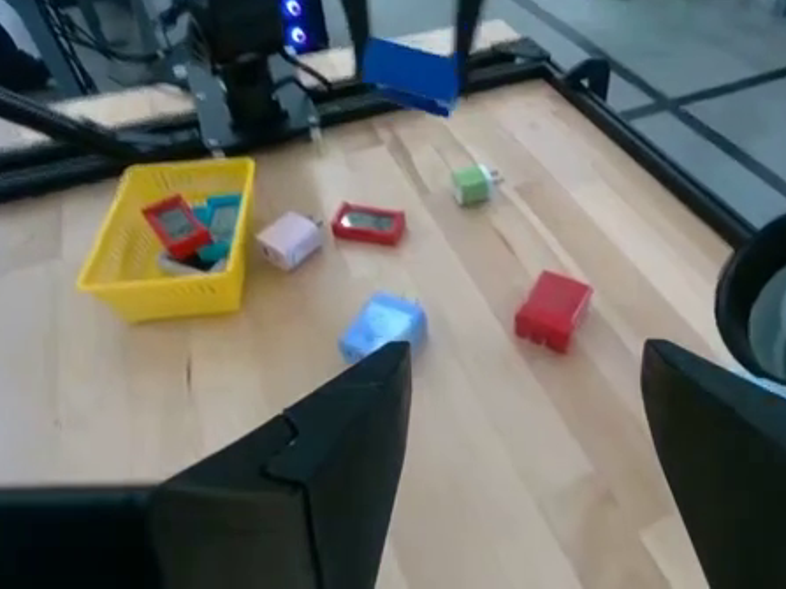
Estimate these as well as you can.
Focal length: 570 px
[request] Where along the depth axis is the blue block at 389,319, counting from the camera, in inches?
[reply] 17.3 in
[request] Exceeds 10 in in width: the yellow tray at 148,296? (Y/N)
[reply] N
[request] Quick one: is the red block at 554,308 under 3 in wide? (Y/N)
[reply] Y
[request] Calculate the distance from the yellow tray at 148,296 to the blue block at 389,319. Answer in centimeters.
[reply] 18.5 cm
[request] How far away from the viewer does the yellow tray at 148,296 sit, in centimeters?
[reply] 43.4 cm
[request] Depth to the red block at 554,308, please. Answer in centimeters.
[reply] 45.0 cm
